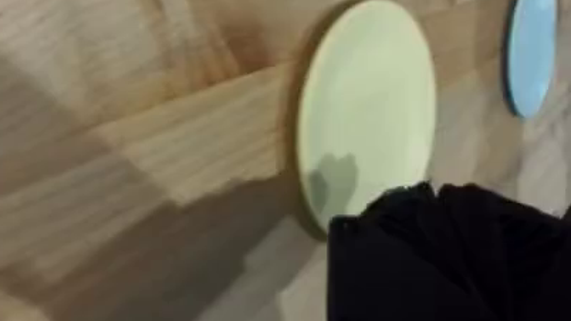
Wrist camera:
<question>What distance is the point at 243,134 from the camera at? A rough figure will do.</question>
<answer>~0.19 metres.</answer>
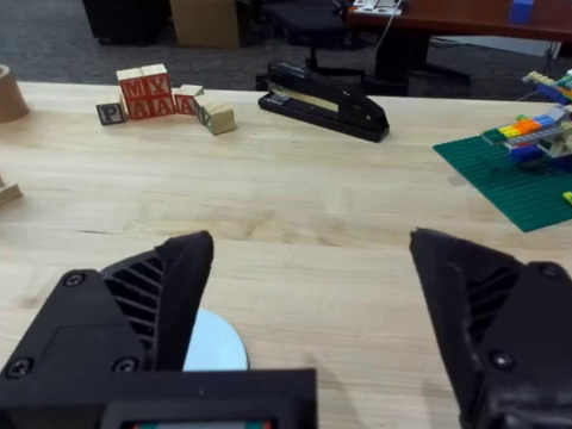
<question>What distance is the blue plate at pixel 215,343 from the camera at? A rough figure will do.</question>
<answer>~0.32 metres.</answer>
